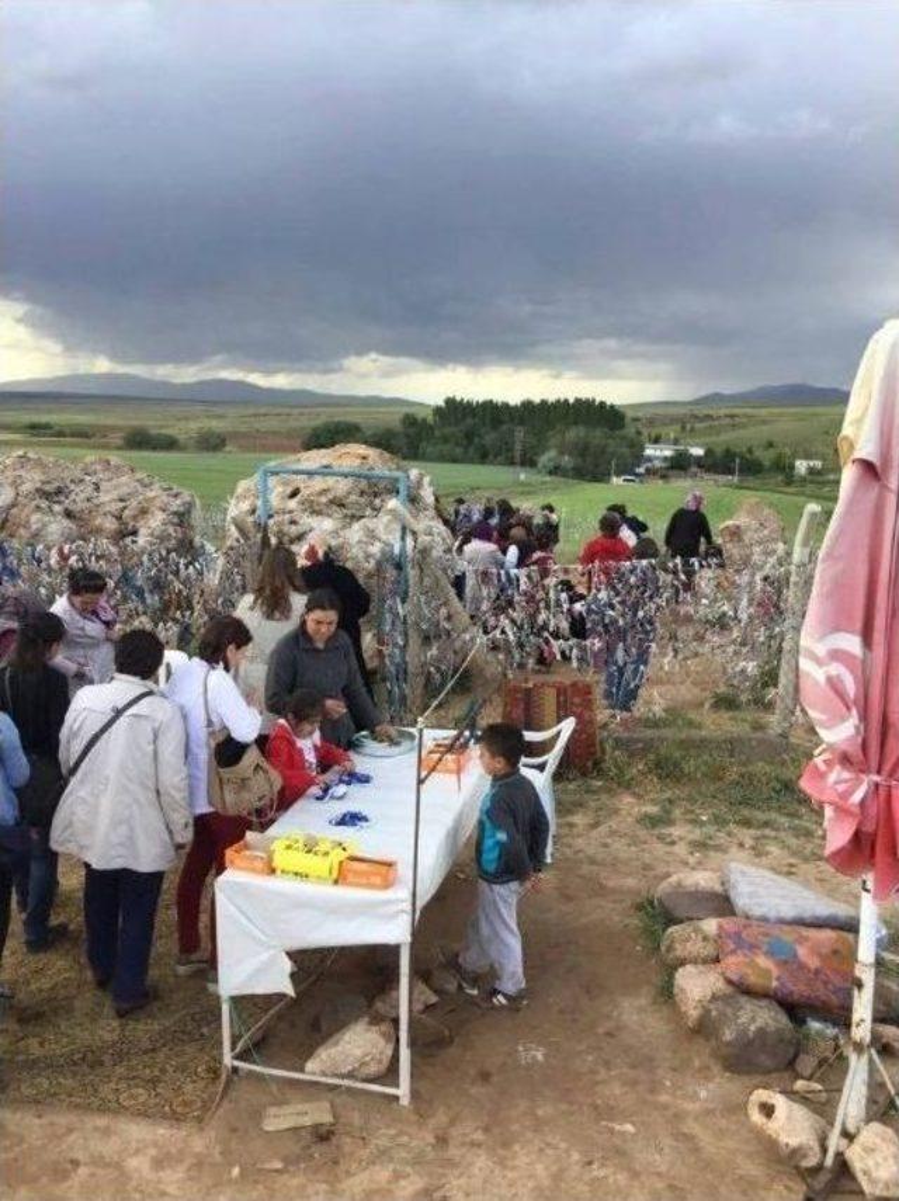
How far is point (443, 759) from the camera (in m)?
5.49
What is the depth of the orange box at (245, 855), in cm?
418.4
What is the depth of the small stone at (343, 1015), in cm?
471.1
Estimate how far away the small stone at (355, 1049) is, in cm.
425.0
